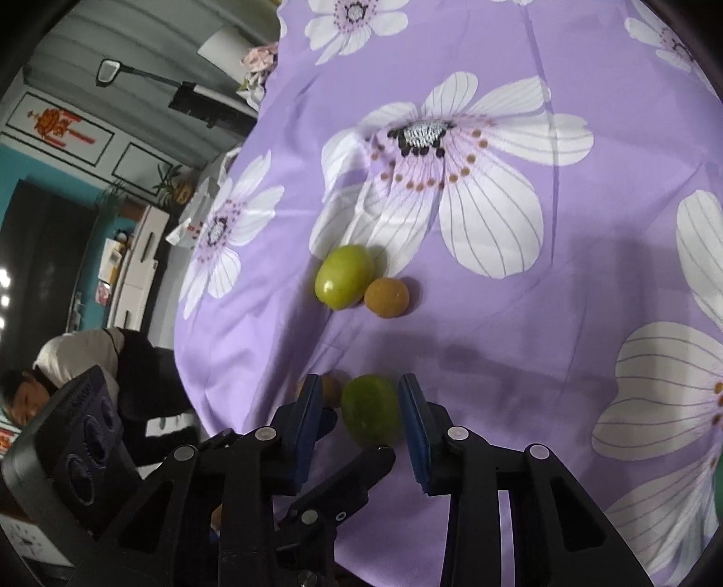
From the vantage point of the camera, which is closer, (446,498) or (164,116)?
(446,498)

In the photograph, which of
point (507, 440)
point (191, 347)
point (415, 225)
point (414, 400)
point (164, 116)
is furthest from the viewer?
point (164, 116)

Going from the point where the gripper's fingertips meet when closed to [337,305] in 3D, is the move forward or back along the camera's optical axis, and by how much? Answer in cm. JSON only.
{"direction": "forward", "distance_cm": 4.8}

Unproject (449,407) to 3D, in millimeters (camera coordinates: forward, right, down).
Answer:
(141, 49, 54)

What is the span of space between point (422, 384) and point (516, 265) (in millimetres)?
88

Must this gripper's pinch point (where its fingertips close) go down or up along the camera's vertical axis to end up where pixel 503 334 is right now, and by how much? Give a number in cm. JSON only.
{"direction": "up", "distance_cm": 2.3}

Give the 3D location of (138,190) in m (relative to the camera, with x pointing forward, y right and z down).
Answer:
(1.450, -1.666, -0.899)

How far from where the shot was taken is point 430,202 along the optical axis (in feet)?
0.579

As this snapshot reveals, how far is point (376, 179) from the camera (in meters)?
0.196

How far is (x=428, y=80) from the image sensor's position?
21.4cm

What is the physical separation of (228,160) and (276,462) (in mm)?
735

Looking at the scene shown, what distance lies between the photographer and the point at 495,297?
5.68 inches

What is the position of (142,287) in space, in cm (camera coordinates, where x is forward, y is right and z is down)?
(148.4, -150.4, -15.6)

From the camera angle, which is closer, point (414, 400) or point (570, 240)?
point (414, 400)

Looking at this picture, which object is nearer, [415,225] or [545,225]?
[545,225]

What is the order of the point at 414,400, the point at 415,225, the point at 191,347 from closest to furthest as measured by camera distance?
the point at 414,400
the point at 415,225
the point at 191,347

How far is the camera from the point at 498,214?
15.2 centimetres

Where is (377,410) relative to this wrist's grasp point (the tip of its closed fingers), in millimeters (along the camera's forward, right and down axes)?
(8, 8, 16)

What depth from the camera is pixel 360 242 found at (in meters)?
0.199

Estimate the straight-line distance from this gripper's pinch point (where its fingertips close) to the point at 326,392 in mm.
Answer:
46

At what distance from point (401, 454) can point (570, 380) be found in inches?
4.04

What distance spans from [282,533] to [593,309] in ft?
0.583

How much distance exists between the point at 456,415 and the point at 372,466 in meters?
0.057

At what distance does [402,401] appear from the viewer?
10.2cm

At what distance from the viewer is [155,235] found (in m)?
1.511

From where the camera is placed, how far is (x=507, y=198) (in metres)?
0.148

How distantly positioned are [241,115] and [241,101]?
0.074m
